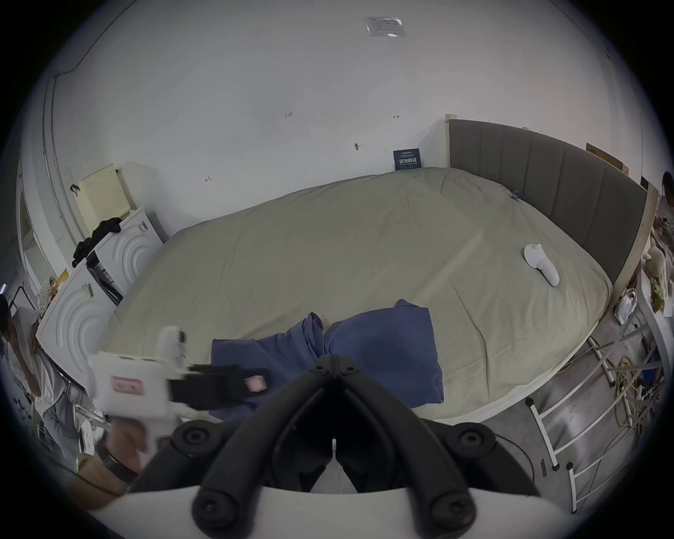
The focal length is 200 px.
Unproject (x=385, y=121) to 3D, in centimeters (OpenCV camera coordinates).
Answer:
(28.5, -86.5, 93.5)

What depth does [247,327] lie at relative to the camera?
0.396m

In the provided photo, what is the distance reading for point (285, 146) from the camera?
1.000 meters

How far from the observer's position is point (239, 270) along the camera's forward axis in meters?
0.573

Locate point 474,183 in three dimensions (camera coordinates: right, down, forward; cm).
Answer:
(61.5, -38.8, 70.0)

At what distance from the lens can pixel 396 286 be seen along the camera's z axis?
40.6 cm

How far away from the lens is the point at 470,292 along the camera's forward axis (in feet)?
1.144

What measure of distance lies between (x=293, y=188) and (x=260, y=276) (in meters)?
0.832

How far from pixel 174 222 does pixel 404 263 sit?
5.477 feet

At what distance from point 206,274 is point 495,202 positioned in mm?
1062

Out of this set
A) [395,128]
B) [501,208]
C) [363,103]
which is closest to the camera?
[501,208]

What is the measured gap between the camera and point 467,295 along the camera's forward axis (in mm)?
346

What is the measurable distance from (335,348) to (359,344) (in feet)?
0.124

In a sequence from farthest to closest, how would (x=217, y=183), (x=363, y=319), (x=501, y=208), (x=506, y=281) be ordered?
(x=217, y=183), (x=501, y=208), (x=506, y=281), (x=363, y=319)

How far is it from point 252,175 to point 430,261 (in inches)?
45.07

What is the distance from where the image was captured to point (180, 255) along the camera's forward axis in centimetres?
81.2

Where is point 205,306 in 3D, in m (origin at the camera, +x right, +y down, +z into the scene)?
(-0.371, 0.103, 0.476)

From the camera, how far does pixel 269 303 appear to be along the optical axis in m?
0.442

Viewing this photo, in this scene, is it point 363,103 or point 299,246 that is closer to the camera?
point 299,246

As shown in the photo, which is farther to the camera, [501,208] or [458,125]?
[458,125]

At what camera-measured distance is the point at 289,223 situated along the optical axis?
748 mm

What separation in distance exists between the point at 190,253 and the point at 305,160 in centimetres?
81.5

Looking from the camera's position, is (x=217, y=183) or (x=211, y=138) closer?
(x=211, y=138)
